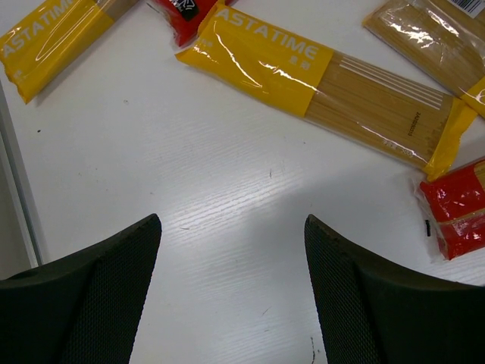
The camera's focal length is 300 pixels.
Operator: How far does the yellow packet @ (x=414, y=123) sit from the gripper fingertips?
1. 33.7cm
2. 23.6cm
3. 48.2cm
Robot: 2
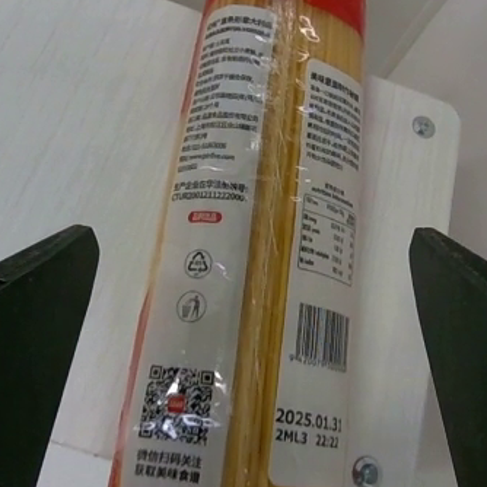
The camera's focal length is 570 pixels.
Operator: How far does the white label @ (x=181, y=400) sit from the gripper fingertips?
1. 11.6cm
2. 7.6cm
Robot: 2
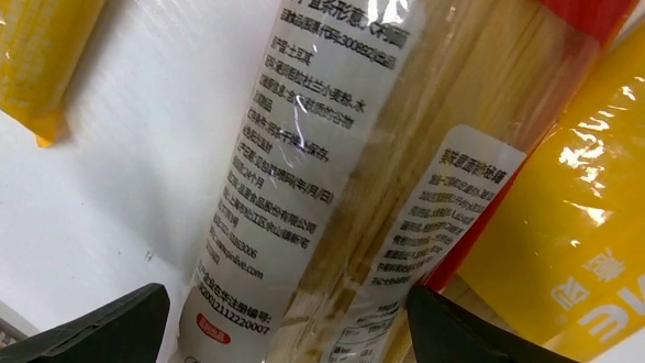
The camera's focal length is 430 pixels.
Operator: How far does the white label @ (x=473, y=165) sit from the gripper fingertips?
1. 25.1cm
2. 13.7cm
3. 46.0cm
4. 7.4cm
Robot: 4
